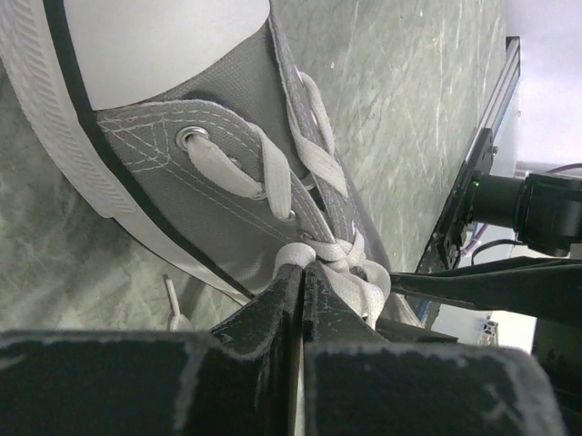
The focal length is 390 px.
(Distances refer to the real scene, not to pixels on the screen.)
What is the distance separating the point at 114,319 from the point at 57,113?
82 millimetres

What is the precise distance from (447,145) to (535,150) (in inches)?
17.21

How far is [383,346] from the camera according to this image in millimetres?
33

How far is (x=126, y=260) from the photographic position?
0.15 meters

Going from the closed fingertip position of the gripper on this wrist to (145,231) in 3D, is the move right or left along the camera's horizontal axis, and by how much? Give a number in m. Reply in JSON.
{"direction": "left", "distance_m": 0.054}

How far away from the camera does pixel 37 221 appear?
0.13 m

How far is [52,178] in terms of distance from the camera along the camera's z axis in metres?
0.13

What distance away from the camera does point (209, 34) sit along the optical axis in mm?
109

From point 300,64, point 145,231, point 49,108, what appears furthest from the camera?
point 300,64

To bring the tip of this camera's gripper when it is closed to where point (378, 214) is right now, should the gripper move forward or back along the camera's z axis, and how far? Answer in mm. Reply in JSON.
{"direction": "forward", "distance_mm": 162}

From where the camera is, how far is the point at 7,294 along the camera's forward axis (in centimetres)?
12.6

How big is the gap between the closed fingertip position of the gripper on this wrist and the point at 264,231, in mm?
21

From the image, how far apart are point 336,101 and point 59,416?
22.9 centimetres

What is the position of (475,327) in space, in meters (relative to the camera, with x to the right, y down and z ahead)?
(0.361, 0.215, 0.737)

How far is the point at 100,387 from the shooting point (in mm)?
32

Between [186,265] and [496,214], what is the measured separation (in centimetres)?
41.5

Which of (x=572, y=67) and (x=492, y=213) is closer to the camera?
(x=492, y=213)

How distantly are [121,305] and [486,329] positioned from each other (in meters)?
0.85

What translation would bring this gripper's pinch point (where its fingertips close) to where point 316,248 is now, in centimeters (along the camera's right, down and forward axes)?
(0.4, -0.7, 0.2)

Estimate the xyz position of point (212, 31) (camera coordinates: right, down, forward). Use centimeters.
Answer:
(-2.1, -5.1, 11.0)

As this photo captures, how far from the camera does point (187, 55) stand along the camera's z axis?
107mm

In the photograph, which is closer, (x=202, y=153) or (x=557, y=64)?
(x=202, y=153)

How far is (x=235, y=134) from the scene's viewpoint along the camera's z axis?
121 millimetres

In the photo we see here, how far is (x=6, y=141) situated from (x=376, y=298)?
5.30 inches

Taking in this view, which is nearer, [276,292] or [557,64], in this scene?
[276,292]

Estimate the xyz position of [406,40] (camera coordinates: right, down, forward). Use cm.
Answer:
(9.0, -13.7, 29.5)

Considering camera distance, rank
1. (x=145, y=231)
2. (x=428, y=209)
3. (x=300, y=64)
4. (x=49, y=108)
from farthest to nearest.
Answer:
(x=428, y=209) > (x=300, y=64) > (x=145, y=231) > (x=49, y=108)
